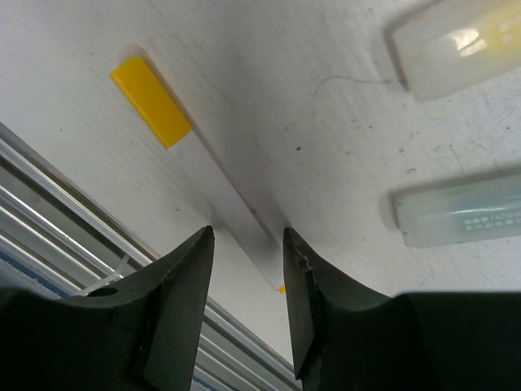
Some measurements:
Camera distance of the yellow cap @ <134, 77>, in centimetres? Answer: I'd estimate 10.7 cm.
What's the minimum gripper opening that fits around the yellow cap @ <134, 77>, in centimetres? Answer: 1.2 cm
